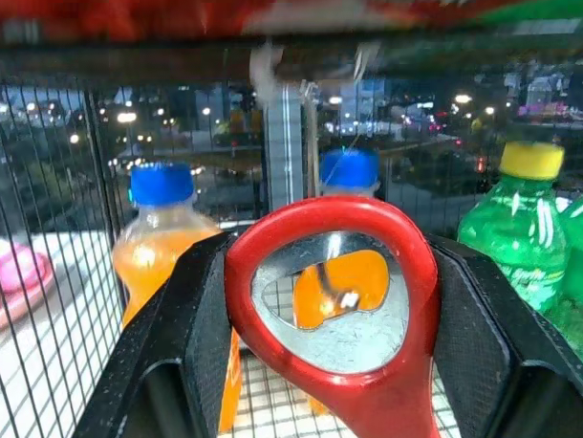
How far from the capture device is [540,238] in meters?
0.205

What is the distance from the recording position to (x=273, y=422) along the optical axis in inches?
9.31

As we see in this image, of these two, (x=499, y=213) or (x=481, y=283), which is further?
(x=499, y=213)

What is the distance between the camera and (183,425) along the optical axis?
6.3 cm

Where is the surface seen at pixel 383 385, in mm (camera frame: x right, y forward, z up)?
(21, 85, -38)

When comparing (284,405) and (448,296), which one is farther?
(284,405)

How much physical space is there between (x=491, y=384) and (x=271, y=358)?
4.7 centimetres

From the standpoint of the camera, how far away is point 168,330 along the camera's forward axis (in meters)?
0.064

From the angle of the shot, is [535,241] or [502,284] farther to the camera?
[535,241]

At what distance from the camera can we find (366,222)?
0.079m

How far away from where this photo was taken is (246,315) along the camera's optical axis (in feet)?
0.277

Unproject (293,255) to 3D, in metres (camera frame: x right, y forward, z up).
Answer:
(0.001, 0.088, -0.009)

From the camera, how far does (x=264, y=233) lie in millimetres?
81

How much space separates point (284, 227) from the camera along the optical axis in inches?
3.16

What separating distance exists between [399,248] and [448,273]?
0.037 ft

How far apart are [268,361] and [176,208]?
0.123 meters

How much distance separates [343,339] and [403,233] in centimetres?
3.2
